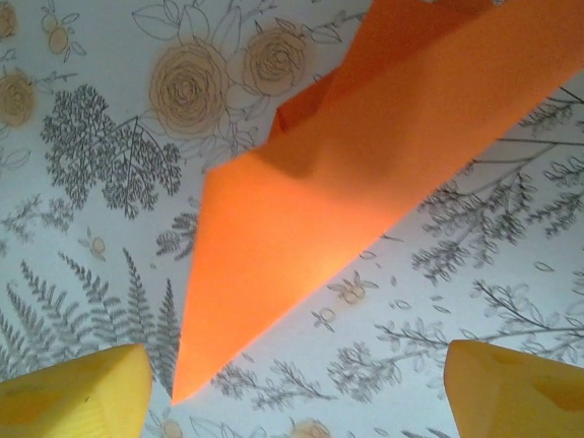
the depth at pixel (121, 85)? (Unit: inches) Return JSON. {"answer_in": 7.2}
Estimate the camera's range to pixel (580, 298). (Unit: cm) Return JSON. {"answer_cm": 13.4}
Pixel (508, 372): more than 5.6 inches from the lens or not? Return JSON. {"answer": false}
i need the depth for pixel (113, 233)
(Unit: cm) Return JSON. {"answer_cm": 19.5}
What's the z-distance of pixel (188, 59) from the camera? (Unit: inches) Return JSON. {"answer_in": 6.7}
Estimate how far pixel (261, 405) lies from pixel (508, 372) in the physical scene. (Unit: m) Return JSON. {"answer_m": 0.133}
